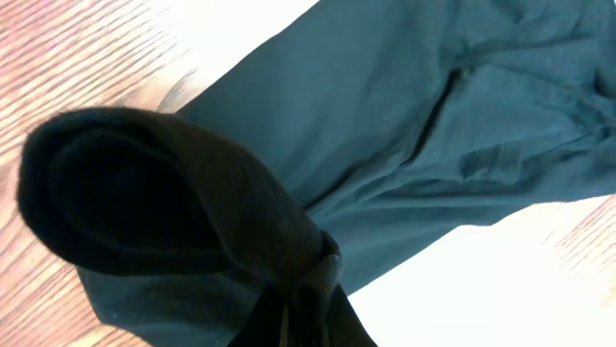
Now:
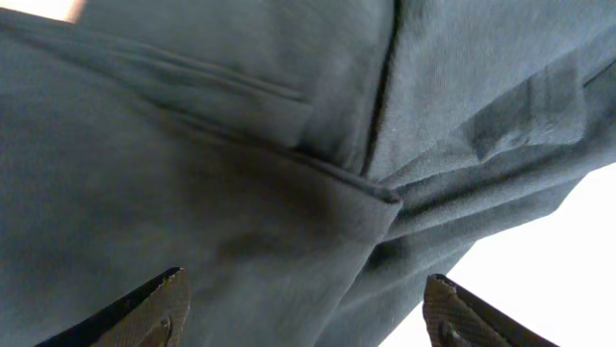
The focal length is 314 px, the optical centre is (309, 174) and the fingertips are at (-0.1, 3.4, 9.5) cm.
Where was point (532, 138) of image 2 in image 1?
[492, 175]
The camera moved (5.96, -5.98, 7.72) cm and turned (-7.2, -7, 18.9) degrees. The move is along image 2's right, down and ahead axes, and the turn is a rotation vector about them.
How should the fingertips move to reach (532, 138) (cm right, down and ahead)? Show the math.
In image 1: (492, 175)
Lens distortion: small
Corrected for the turn = (492, 175) rotated by (7.2, 7, -18.9) degrees = (534, 62)
Disparity in y = 62 − 138 = -76 px
Pixels from centre = 62 − 174 = -112 px
Depth = (focal length × move down − pixels from centre × move ahead) ÷ disparity = (314 × (-5.98) − (-112) × 7.72) ÷ (-76) = (-1877.72 − (-864.64)) ÷ (-76) = -1013.08 ÷ (-76) = 13.3 cm
Right of the camera ≈ 9.6 cm
Down from the camera ≈ -1.6 cm
From the fingertips = (right, down, depth) − fingertips = (9.6, -1.6, 13.3) − (-0.1, 3.4, 9.5) = (9.7, -5.0, 3.8) cm
Would the fingertips close on that exact spot? no
